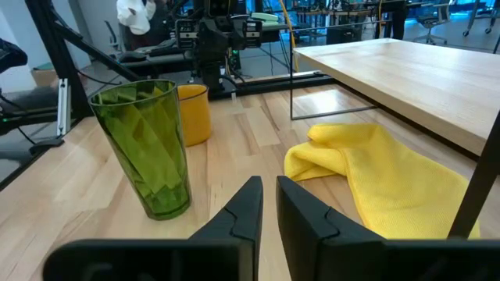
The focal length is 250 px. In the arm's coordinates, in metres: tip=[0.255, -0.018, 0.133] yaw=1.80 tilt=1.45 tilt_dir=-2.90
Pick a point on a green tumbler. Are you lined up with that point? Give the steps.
Green tumbler: pixel (134, 108)
Spot straight below the gripper: below the image
Gap right in the image ≈ -0.118 m
Gap up in the image ≈ 0.136 m
Image right, in the arm's axes = (cos(yaw), sin(yaw)) = (cos(1.80), sin(1.80)) = (-0.227, 0.974)
Image up, in the arm's axes = (-sin(yaw), cos(yaw)) = (-0.974, -0.227)
Move = gap right * image right + gap up * image up = -0.118 * (-0.227, 0.974) + 0.136 * (-0.974, -0.227) = (-0.106, -0.146) m
Target = tip + move = (0.255, -0.018) + (-0.106, -0.146) = (0.149, -0.164) m
Distance to move = sqrt((-0.106)^2 + (-0.146)^2) = 0.180 m
Lined up (within 0.02 m)? 0.180 >= 0.02, so no
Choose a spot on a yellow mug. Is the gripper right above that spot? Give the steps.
Yellow mug: pixel (191, 129)
Spot straight below the gripper: below the image
Gap right in the image ≈ -0.125 m
Gap up in the image ≈ 0.338 m
Image right, in the arm's axes = (cos(yaw), sin(yaw)) = (cos(1.80), sin(1.80)) = (-0.227, 0.974)
Image up, in the arm's axes = (-sin(yaw), cos(yaw)) = (-0.974, -0.227)
Move = gap right * image right + gap up * image up = -0.125 * (-0.227, 0.974) + 0.338 * (-0.974, -0.227) = (-0.301, -0.198) m
Target = tip + move = (0.255, -0.018) + (-0.301, -0.198) = (-0.046, -0.216) m
Distance to move = sqrt((-0.301)^2 + (-0.198)^2) = 0.360 m
Lined up (within 0.02 m)? 0.360 >= 0.02, so no
